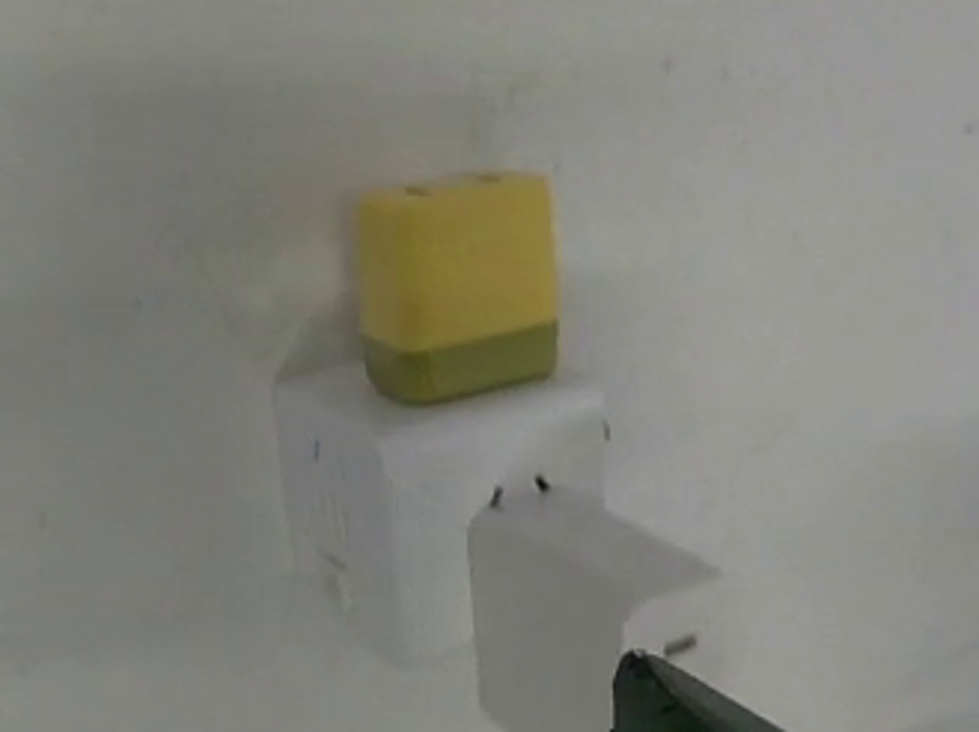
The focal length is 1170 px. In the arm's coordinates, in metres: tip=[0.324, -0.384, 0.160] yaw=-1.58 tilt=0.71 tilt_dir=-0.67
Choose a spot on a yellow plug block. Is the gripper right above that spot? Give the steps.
Yellow plug block: pixel (453, 251)
Spot straight below the gripper: (6, 422)
Gap right in the picture ≈ 0.086 m
Gap up in the picture ≈ 0.041 m
Picture right, in the arm's axes = (cos(yaw), sin(yaw)) = (cos(-1.58), sin(-1.58)) = (-0.009, -1.000)
Picture up, in the arm's axes = (-sin(yaw), cos(yaw)) = (1.000, -0.009)
Move = gap right × picture right + gap up × picture up = 0.086 × (-0.009, -1.000) + 0.041 × (1.000, -0.009) = (0.040, -0.086) m
Target = tip + move = (0.324, -0.384) + (0.040, -0.086) = (0.364, -0.470) m
Length of the move = √(0.040² + (-0.086)²) = 0.095 m
Lined up (within 0.02 m)? 0.095 ≥ 0.02, so no
